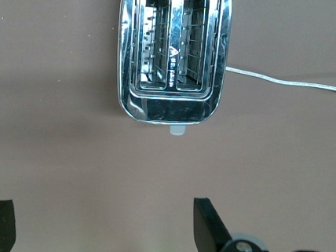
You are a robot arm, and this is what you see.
Given the gripper's current pointing direction, how far ahead of the fingertips is the toaster @ (177, 57), in cm?
27.8cm.

How far laterally do the gripper fingers have to travel to be aligned with the toaster @ (177, 57), in cm?
8.8cm to the right.

Up or down, and how much, to bring the fingers in line with the toaster @ (177, 57) in the wrist camera picture, in cm?
7.9cm up.

